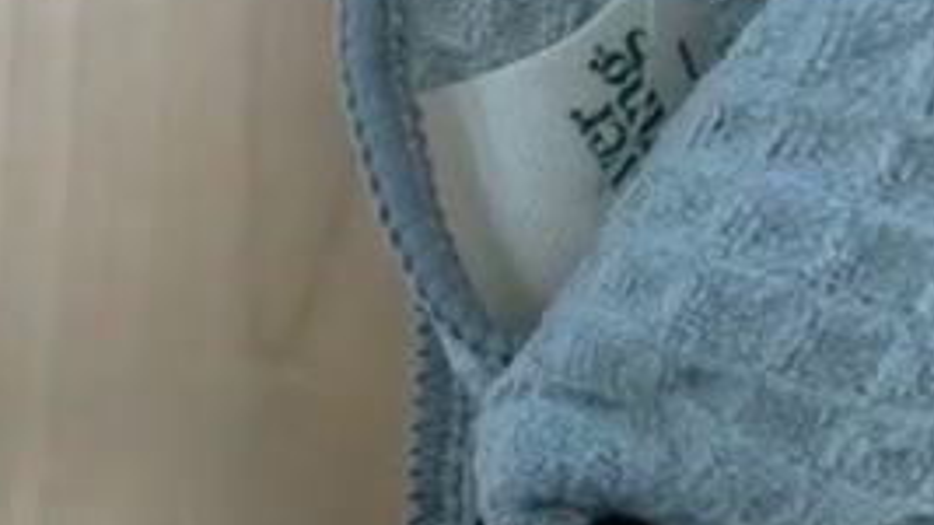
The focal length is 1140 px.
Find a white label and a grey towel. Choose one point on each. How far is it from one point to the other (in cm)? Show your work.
White label: at (543, 131), depth ≈ 9.6 cm
Grey towel: at (925, 348), depth ≈ 8.7 cm
Gap in the image plane ≈ 3.4 cm
Depth gap = 9.6 - 8.7 = 0.9 cm
Straight-line distance = √(gap in the image plane² + depth gap²) = √(3.4² + 0.9²) = 3.5 cm
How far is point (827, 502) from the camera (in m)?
0.09
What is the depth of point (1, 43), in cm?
9.0
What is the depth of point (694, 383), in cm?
9.1
